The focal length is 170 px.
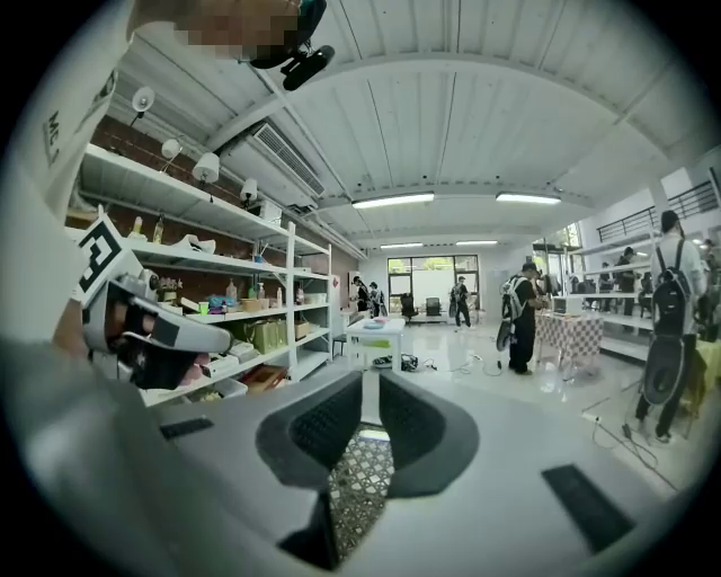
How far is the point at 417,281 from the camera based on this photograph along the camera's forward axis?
5704mm

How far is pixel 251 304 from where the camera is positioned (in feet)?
4.149

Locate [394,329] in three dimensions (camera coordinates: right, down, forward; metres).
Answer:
(0.327, 0.470, 1.794)

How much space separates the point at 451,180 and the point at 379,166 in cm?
120.1

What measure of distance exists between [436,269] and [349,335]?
466.5 centimetres

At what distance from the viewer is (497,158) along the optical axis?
5.285ft

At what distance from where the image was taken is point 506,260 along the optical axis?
4779 millimetres

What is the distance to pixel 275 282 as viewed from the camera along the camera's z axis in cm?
239.8

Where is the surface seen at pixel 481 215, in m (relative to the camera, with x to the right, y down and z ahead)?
(2.750, -1.659, 3.379)

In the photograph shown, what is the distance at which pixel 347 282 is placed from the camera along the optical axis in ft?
17.866

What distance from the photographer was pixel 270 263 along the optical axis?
232.6 cm

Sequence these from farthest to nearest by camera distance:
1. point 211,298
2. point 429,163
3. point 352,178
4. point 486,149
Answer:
point 352,178 > point 429,163 > point 486,149 > point 211,298

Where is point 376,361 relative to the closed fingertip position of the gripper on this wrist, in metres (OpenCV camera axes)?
(0.202, 1.147, 2.479)

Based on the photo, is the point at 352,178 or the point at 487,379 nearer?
the point at 487,379

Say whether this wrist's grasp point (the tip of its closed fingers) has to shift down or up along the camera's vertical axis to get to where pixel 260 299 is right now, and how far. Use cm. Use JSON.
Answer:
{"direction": "down", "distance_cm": 6.8}

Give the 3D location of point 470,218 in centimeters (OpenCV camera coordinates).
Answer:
(256.0, -165.4, 358.1)

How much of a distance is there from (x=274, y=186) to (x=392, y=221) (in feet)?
9.406

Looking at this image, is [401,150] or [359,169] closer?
[401,150]

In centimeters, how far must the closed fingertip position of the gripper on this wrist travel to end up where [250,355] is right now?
162.3

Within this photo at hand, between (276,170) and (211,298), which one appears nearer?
(211,298)

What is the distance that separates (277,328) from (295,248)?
50.22 inches

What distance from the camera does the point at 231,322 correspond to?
4.982ft

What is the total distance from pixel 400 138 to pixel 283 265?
243.0cm

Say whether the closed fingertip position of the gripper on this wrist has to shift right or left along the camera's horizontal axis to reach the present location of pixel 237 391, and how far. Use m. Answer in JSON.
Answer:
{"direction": "left", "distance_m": 0.957}

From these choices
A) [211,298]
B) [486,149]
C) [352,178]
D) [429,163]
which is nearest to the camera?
[211,298]

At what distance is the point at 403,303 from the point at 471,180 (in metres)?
4.359

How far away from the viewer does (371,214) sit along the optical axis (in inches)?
145.16
